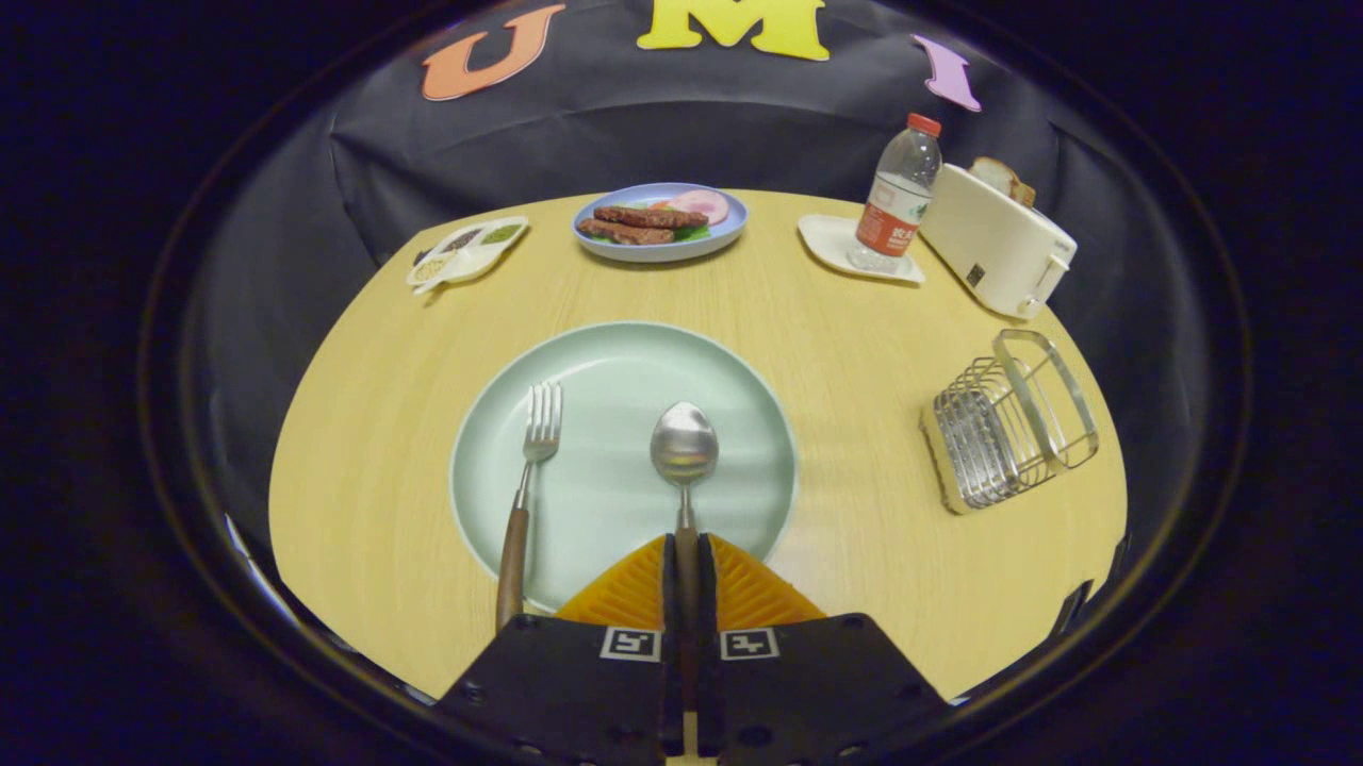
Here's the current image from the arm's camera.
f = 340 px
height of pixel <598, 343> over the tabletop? ~21 mm
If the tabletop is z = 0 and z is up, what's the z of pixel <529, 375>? ~22 mm
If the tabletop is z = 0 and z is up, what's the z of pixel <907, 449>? ~0 mm
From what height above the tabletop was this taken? ~202 mm
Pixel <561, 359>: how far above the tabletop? ~19 mm
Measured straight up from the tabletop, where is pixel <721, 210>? ~16 mm
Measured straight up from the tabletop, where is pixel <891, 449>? ~0 mm
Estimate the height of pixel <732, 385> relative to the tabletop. ~16 mm
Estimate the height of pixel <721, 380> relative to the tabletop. ~15 mm
